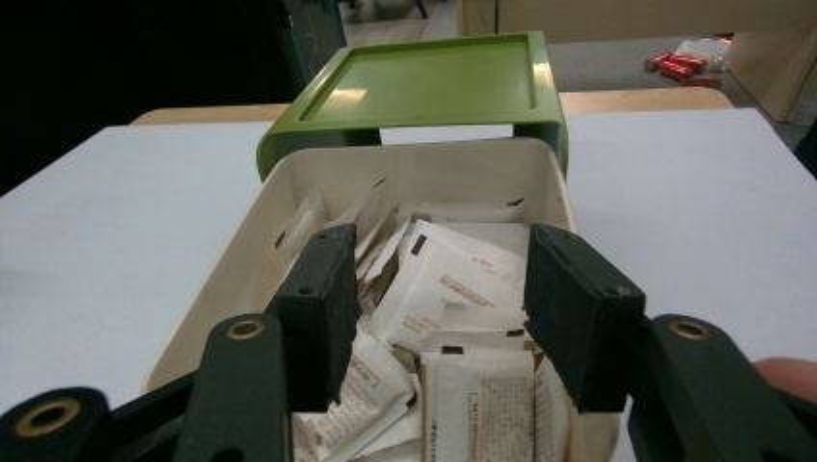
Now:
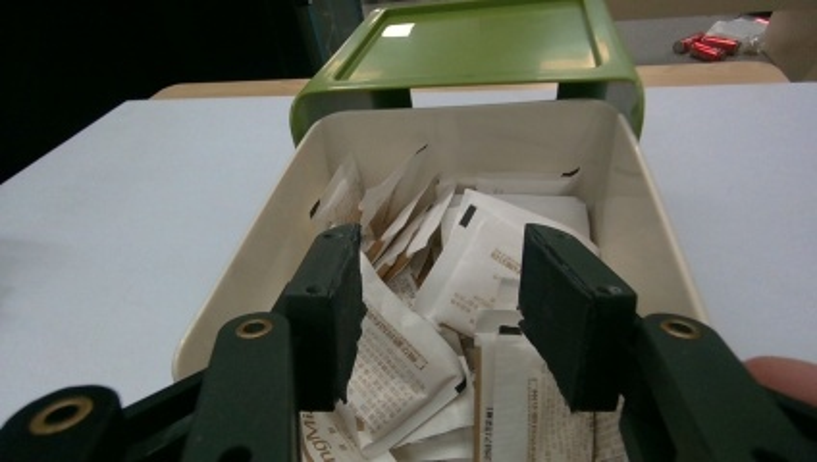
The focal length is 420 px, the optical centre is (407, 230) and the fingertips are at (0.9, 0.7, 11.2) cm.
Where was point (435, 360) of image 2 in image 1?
[387, 378]
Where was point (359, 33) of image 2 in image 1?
[326, 71]
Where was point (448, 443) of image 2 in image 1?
[400, 454]
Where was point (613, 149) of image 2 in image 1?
[547, 182]
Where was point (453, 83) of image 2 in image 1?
[406, 124]
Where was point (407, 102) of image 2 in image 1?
[367, 140]
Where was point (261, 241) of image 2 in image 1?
[228, 272]
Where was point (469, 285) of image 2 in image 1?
[419, 309]
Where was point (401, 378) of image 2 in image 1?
[356, 395]
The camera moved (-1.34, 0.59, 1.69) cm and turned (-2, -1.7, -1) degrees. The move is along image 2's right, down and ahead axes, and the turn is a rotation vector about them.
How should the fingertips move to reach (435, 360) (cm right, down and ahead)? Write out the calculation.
In image 1: (387, 378)
Lens distortion: small
With the camera's turn undone = (387, 378) rotated by (2, 1.7, 1) degrees = (397, 361)
Shift in x = 397 − 435 = -38 px
Pixels from centre = 397 − 407 = -10 px
Depth = (focal length × move right − pixels from centre × move ahead) / shift = (420 × (-1.34) − (-10) × 1.69) / (-38) = (-562.8 − (-16.9)) / (-38) = -545.9 / (-38) = 14.4 cm
Right of the camera = (x − centre x) × depth / focal length = (435 − 407) × 14.4 / 420 = 1.0 cm
Down from the camera = (y − centre y) × depth / focal length = (360 − 230) × 14.4 / 420 = 4.5 cm
Offset = (right, down, depth) − fingertips = (1.0, 4.5, 14.4) − (0.9, 0.7, 11.2) = (0.1, 3.8, 3.2) cm
Would closing now pinch that exact spot? no
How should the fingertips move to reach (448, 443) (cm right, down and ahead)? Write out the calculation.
In image 1: (400, 454)
Lens distortion: small
With the camera's turn undone = (400, 454) rotated by (2, 1.7, 1) degrees = (409, 435)
Shift in x = 409 − 448 = -39 px
Pixels from centre = 409 − 407 = 2 px
Depth = (focal length × move right − pixels from centre × move ahead) / shift = (420 × (-1.34) − 2 × 1.69) / (-39) = (-562.8 − 3.38) / (-39) = -566.18 / (-39) = 14.5 cm
Right of the camera = (x − centre x) × depth / focal length = (448 − 407) × 14.5 / 420 = 1.4 cm
Down from the camera = (y − centre y) × depth / focal length = (443 − 230) × 14.5 / 420 = 7.4 cm
Offset = (right, down, depth) − fingertips = (1.4, 7.4, 14.5) − (0.9, 0.7, 11.2) = (0.5, 6.7, 3.3) cm
Would closing now pinch that exact spot? no
